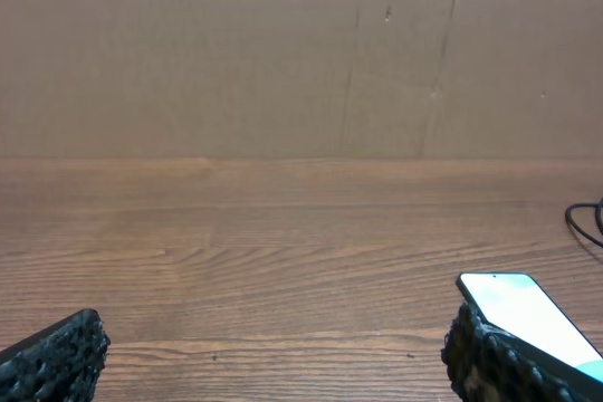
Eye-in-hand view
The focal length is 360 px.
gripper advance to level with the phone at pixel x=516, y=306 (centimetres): 18
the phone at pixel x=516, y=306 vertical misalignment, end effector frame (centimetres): down: 16
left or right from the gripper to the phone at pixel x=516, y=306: right
